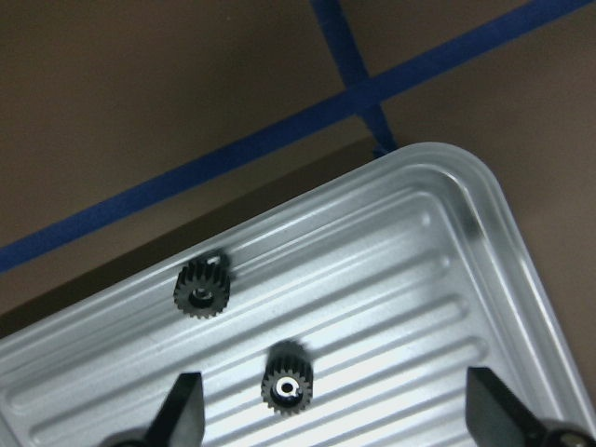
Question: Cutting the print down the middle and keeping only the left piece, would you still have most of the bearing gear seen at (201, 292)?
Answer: yes

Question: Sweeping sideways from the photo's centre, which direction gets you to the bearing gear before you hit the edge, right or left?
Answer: left

